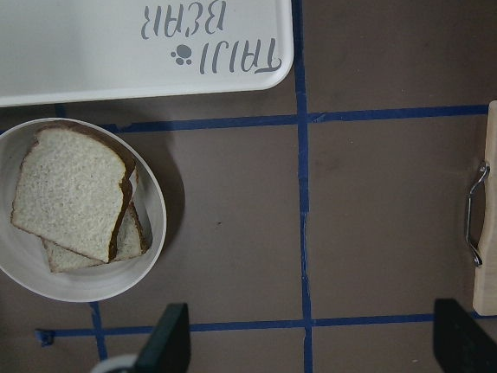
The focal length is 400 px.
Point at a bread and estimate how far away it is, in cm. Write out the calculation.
Position in the image: (74, 190)
Opposite edges: (19, 173), (128, 202)
Size in pixels = √((128 − 19)² + (202 − 173)²) = 113 px
Actual size ≈ 11.0 cm
Depth = focal length × actual size ÷ size in pixels = 400 × 11.0 ÷ 113 = 38.9 cm
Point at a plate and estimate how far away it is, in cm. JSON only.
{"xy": [23, 262], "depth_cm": 42.6}
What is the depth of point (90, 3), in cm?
37.9
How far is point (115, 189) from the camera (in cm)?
38.2
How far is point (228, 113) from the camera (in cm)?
40.6
